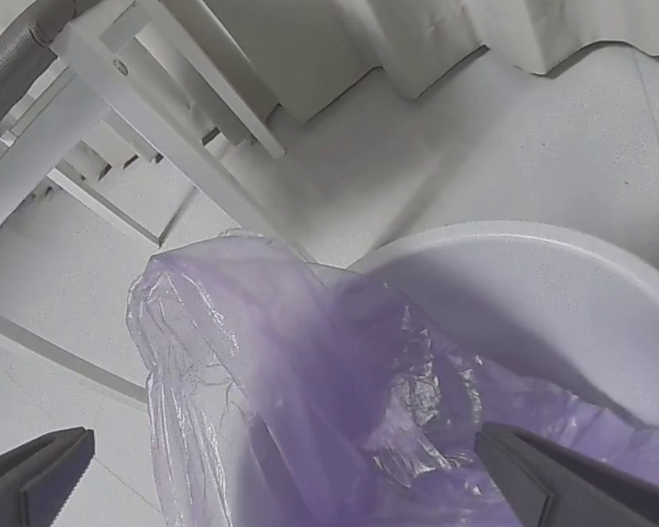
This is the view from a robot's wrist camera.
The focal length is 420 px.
> Let me check the distance from the surface at <372, 214> to the surface at <103, 69>.
(A) 309.4 centimetres (B) 79.7 centimetres (C) 40.4 centimetres (D) 157.0 centimetres
(C)
> How far is the surface at <63, 57> away from the surface at <417, 181>?
(A) 24.3 centimetres (B) 45.8 centimetres
(B)
> How far off is the surface at <156, 225> from whoever took this picture?
(A) 350.5 centimetres (B) 88.8 centimetres (C) 696.3 centimetres (D) 176.4 centimetres
(B)
> Which object has the greater depth, the surface at <103, 69> or the surface at <244, 94>?
(A) the surface at <244, 94> (B) the surface at <103, 69>
(A)
